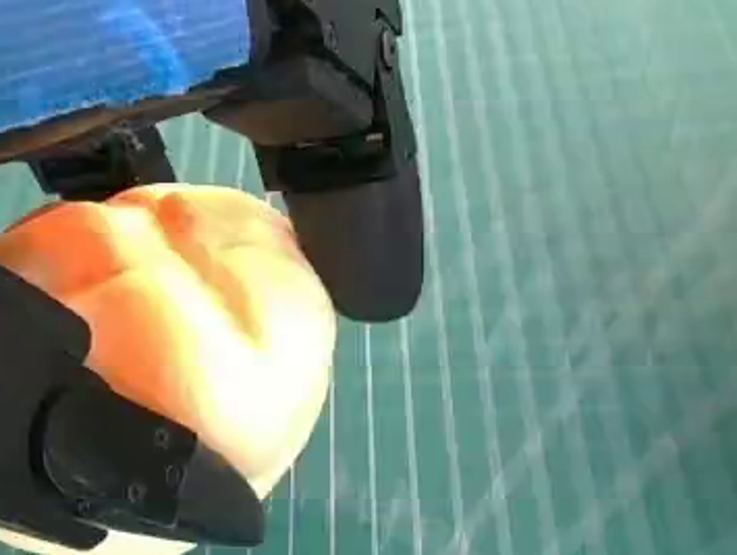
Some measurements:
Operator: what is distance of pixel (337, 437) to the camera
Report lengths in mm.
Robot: roughly 198 millimeters
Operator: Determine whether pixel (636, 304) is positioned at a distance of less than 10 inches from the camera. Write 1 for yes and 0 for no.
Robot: 1
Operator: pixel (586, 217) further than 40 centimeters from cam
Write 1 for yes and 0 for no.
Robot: 0
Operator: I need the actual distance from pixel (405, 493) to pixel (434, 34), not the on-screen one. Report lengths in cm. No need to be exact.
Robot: roughly 17 centimeters
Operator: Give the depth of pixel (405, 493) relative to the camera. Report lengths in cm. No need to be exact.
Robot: roughly 19 centimeters
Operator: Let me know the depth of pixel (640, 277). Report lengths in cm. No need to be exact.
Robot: roughly 22 centimeters
